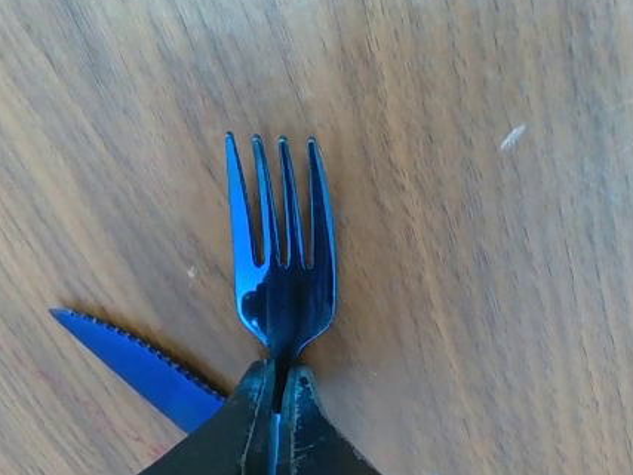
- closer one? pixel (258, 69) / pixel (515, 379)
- It's pixel (258, 69).
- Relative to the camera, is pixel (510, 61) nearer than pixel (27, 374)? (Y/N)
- Y
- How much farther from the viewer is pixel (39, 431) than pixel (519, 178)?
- By about 3.9 cm.
